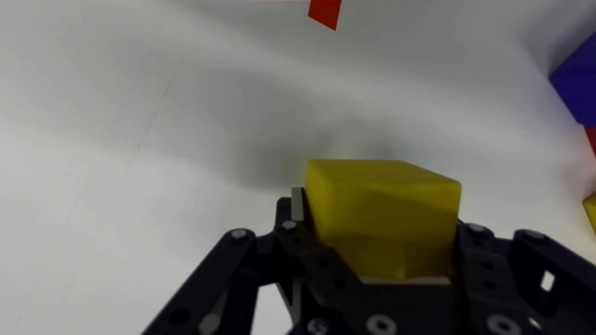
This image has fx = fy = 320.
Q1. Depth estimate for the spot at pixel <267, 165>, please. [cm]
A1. 20.2

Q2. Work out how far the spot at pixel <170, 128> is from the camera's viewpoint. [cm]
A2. 19.0

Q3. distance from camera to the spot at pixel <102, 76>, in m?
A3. 0.181

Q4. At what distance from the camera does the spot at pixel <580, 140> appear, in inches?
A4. 9.1

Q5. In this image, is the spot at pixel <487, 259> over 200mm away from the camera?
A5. no

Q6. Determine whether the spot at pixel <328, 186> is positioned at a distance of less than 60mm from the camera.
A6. no

